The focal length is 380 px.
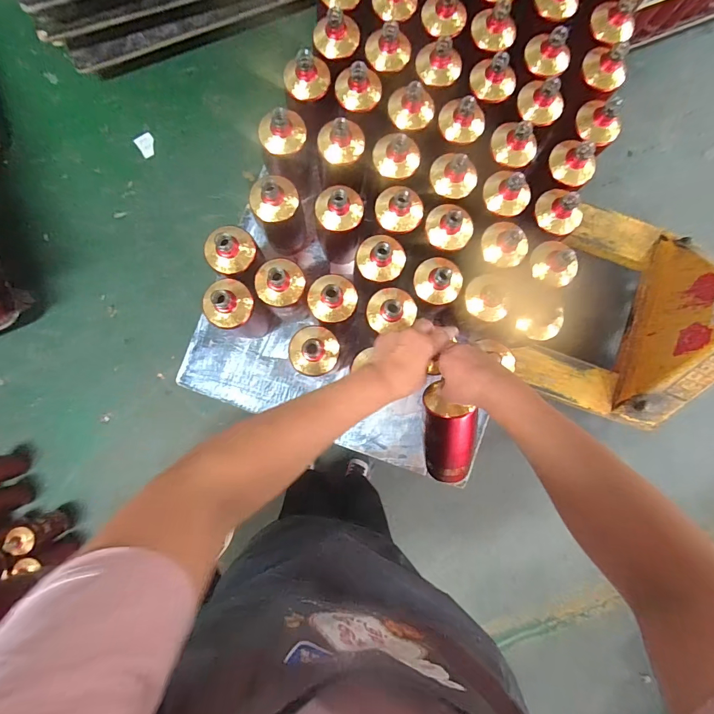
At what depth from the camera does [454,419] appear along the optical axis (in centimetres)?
55.7

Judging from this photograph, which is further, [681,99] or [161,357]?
[681,99]

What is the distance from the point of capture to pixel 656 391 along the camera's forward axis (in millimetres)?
1173

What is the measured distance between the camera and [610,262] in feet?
4.390

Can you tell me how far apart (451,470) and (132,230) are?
1.329 meters

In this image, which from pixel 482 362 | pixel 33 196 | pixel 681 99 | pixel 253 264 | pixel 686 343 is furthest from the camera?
pixel 681 99

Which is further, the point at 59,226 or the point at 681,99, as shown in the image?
the point at 681,99

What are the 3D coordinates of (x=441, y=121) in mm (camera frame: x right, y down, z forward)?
(140, -390, 631)

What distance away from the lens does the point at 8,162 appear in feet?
4.252

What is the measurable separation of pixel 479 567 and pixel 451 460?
0.980 meters

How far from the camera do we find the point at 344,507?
3.902 ft

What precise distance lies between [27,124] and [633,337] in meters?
2.229

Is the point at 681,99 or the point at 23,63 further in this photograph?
the point at 681,99

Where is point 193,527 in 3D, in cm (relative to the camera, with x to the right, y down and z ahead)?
(-11.0, 11.5, 25.6)

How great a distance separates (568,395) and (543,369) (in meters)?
0.114

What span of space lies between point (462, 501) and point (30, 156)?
1.927m

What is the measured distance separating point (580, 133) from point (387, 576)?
0.760 meters

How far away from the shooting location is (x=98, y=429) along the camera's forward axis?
1322 mm

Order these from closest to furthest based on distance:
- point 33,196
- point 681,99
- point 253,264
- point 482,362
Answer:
point 482,362, point 253,264, point 33,196, point 681,99

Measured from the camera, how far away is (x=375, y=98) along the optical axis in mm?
627

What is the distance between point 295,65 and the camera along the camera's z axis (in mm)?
604

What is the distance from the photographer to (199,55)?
141.7 cm

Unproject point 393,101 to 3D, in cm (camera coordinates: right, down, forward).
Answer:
(6.0, -41.5, 61.9)
